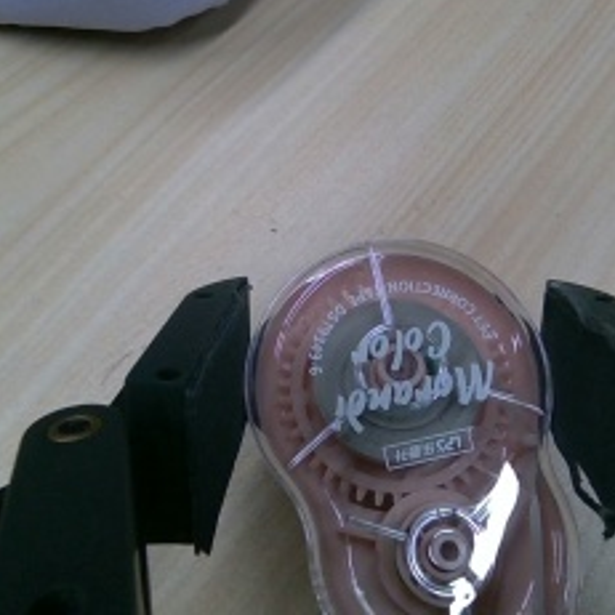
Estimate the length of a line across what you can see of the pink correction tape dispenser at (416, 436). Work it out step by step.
Physical size ≈ 4.1 cm
Opposite edges: (268, 462), (547, 414)
Apparent size = √((547 - 268)² + (462 - 414)²) = 283 px
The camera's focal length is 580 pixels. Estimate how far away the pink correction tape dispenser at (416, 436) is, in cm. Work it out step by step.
Distance from the camera = focal length · physical size / apparent size = 580 · 4.1 / 283 = 8.4 cm
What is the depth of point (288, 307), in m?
0.09
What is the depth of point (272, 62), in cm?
17.1
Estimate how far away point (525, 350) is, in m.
0.09
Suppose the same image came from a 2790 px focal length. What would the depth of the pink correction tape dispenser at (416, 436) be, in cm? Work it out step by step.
Distance from the camera = focal length · physical size / apparent size = 2790 · 4.1 / 283 = 40.4 cm
